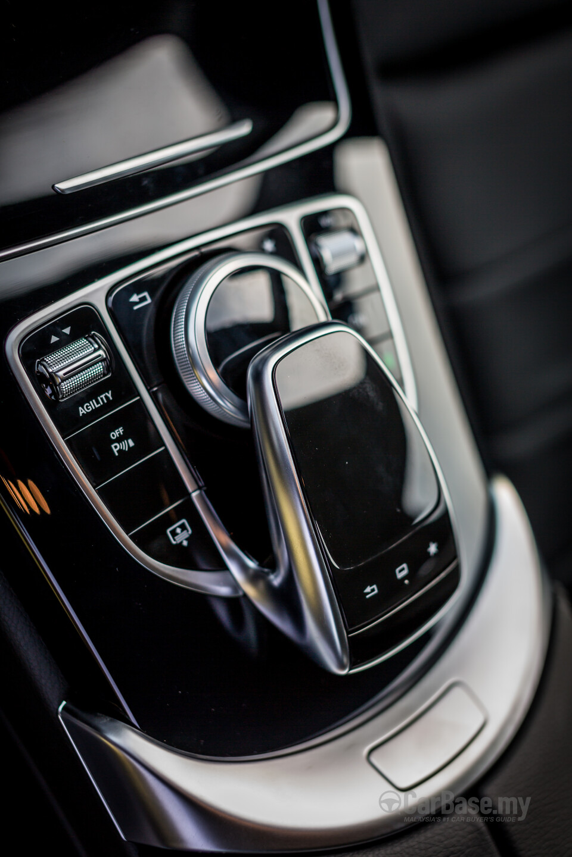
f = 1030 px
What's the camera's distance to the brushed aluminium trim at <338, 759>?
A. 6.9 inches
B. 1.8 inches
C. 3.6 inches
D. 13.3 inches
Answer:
D
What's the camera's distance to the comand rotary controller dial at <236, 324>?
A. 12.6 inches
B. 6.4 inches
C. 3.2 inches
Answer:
A
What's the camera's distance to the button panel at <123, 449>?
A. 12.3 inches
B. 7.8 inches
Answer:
A
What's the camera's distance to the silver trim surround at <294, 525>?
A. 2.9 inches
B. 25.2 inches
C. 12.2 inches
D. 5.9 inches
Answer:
C
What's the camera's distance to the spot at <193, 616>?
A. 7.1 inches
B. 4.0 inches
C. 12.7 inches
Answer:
C
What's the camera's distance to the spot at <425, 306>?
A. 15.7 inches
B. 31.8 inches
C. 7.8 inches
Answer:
A
